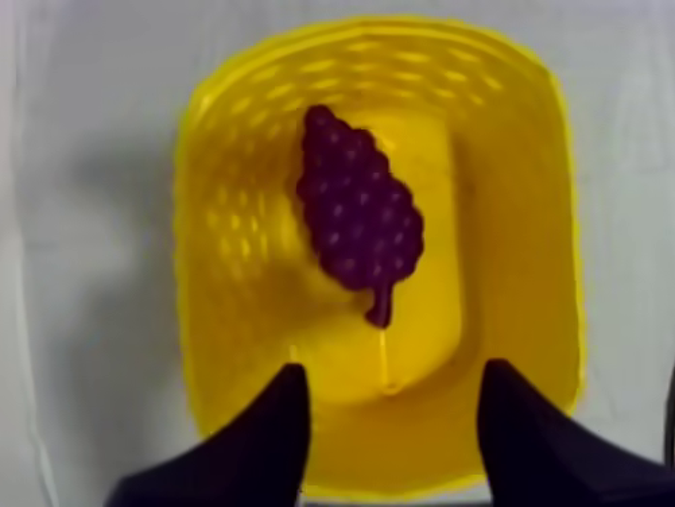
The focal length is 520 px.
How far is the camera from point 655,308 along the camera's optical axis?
32.1 cm

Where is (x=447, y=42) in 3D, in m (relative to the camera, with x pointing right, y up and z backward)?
(0.055, 0.109, -0.248)

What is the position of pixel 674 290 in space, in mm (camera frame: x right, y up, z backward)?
(242, -27, -319)

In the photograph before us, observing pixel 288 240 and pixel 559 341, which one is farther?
pixel 288 240

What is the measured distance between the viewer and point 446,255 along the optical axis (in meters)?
0.342

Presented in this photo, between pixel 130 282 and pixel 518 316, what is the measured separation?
0.277 meters

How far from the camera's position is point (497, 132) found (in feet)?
0.959

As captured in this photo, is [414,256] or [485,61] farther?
[414,256]

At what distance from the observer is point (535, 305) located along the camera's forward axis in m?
0.262

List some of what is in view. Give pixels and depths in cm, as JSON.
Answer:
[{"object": "grapes", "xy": [360, 216], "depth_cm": 29.2}]

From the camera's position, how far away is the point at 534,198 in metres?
0.260

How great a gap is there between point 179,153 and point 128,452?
260 mm

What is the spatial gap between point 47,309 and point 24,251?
0.181ft

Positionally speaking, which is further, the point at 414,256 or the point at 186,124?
the point at 414,256

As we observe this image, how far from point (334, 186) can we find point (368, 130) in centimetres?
4.7

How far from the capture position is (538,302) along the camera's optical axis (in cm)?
26.0

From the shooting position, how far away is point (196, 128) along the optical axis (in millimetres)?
253

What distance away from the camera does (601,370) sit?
32.6 cm
